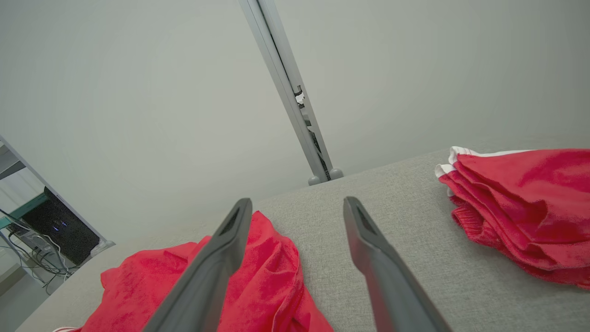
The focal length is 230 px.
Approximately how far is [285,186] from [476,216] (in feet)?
1.846

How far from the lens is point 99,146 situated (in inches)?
28.32

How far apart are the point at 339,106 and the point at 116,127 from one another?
67.2 cm

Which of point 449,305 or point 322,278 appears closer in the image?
point 449,305

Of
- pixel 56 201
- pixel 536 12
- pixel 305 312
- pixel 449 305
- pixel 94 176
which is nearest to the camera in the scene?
pixel 449 305

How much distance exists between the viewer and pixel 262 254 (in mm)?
248

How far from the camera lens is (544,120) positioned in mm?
535

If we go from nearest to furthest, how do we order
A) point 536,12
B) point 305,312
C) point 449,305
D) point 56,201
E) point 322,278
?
point 449,305, point 305,312, point 322,278, point 536,12, point 56,201

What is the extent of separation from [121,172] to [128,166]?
43 mm

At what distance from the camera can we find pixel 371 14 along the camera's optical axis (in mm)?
495

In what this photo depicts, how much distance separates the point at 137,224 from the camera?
0.863 metres

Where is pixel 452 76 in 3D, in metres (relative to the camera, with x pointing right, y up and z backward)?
(0.378, 0.212, -0.527)

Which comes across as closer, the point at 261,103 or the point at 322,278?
the point at 322,278

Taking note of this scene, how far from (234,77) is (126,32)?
0.296 meters

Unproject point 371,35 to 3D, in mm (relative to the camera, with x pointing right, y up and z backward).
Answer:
(180, 300, -515)

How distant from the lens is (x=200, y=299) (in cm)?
6.0

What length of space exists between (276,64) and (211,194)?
18.40 inches

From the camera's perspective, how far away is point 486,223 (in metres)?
0.168

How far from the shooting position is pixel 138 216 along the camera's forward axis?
841 millimetres

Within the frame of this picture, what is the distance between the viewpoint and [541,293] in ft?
0.464

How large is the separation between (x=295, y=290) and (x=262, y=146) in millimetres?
504

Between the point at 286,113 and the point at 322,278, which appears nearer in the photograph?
the point at 322,278

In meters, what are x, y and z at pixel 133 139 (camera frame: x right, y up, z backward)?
(-0.498, 0.084, -0.696)
